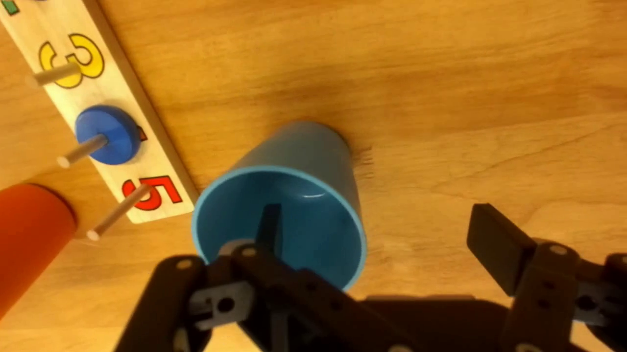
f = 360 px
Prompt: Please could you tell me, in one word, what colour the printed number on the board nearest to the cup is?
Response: Red

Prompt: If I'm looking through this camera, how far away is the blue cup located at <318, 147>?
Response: 0.168 metres

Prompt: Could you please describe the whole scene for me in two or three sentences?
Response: A blue cup lies on a wooden surface, with the black fingers of a gripper reaching in from the bottom of the view. To its left is a light wooden board with pegs and coloured numbers, including a yellow 3 and a red 5, and a blue disc sits on one of the pegs. Part of a rounded orange object is visible at the left edge.

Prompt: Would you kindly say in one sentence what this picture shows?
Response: The picture shows a black gripper over a wooden surface with a blue cup, part of an orange object and a wooden number board with pegs.

